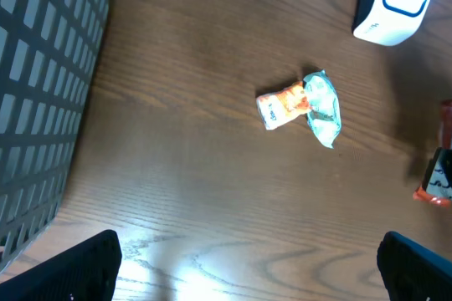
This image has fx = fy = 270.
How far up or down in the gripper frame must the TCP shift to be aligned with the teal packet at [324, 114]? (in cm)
5.9 centimeters down
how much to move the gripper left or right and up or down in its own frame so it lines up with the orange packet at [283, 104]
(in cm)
5.3 centimeters right, 4.3 centimeters down
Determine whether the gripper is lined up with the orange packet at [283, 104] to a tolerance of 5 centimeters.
no
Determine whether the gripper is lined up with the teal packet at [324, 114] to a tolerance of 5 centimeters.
no
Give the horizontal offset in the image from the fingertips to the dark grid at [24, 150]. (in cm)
17.3 centimeters left
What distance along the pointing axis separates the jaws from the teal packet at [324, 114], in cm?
32.4 centimeters
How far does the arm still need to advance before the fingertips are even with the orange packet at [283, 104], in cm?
31.7 centimeters
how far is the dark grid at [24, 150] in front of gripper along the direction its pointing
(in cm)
11.7 centimeters
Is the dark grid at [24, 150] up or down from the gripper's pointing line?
down
